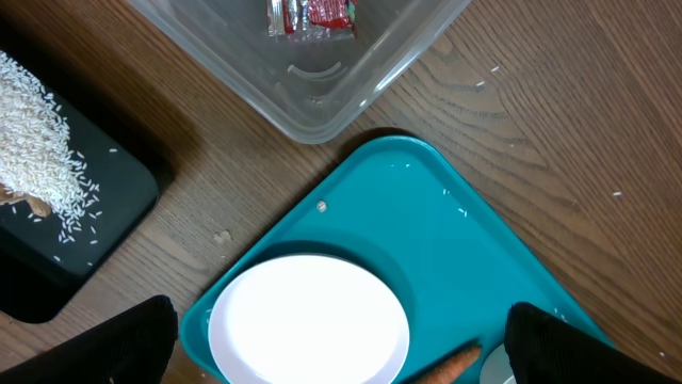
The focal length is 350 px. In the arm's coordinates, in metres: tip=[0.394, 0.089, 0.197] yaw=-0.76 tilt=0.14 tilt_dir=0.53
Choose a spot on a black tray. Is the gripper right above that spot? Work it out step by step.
Black tray: at (41, 278)
Spot straight below the gripper: (331, 157)
Error right in the image: about -0.267 m
Error up in the image: about -0.116 m
Image right, in the arm's axes = (cos(yaw), sin(yaw)) = (cos(-0.76), sin(-0.76)) = (0.725, -0.689)
Image up, in the arm's axes = (-sin(yaw), cos(yaw)) = (0.689, 0.725)
Move = error right * image right + error up * image up = -0.267 * (0.725, -0.689) + (-0.116) * (0.689, 0.725) = (-0.273, 0.100) m
Goal = tip + move = (0.394, 0.089) + (-0.273, 0.100) = (0.121, 0.189) m
Length of the move = sqrt((-0.273)^2 + 0.100^2) = 0.291 m
Lined up (within 0.02 m)? 0.291 >= 0.02, so no
